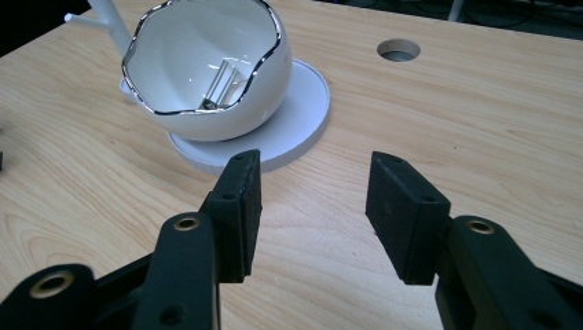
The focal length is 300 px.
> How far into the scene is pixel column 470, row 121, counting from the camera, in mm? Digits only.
273
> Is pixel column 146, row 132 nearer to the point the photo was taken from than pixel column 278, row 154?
no
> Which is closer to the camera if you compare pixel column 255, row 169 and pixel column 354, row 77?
pixel column 255, row 169
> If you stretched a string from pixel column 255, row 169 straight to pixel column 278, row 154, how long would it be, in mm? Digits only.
162
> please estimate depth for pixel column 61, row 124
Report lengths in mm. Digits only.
345
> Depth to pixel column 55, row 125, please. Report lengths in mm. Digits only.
345
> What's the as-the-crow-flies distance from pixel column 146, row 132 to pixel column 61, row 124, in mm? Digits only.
118
